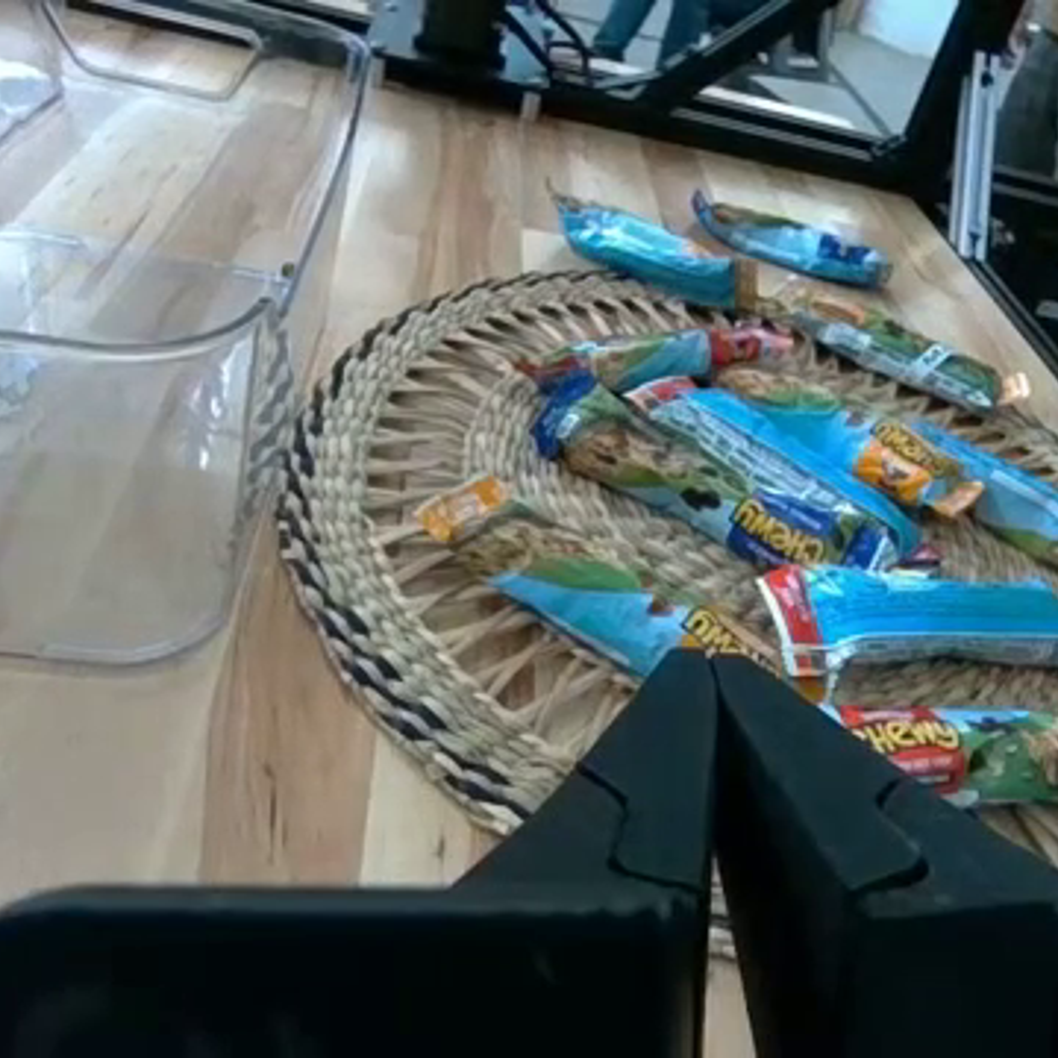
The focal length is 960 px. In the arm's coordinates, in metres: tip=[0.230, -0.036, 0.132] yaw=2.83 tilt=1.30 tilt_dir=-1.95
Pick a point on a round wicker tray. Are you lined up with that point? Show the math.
Round wicker tray: pixel (483, 689)
Where the gripper would land if it went straight down: below the picture
Offset right in the picture ≈ -0.027 m
Offset up in the picture ≈ 0.103 m
Picture right, in the arm's axes = (cos(yaw), sin(yaw)) = (cos(2.83), sin(2.83)) = (-0.952, 0.307)
Picture up, in the arm's axes = (-sin(yaw), cos(yaw)) = (-0.307, -0.952)
Move = offset right × picture right + offset up × picture up = -0.027 × (-0.952, 0.307) + 0.103 × (-0.307, -0.952) = (-0.006, -0.106) m
Target = tip + move = (0.230, -0.036) + (-0.006, -0.106) = (0.224, -0.142) m
Length of the move = √((-0.006)² + (-0.106)²) = 0.106 m
Lined up (within 0.02 m)? 0.106 ≥ 0.02, so no
